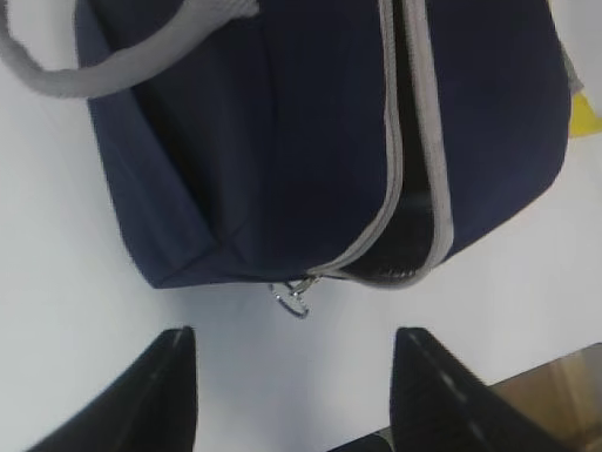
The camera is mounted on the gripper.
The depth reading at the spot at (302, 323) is 42.2 centimetres.
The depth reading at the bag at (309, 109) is 18.2 centimetres.
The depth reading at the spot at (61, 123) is 37.6 centimetres.
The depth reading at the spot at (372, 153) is 18.7 centimetres.
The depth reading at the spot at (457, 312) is 46.6 centimetres.
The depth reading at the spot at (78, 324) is 37.0 centimetres.
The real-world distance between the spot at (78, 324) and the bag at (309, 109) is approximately 25.8 centimetres.
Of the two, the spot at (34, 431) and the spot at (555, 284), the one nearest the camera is the spot at (34, 431).
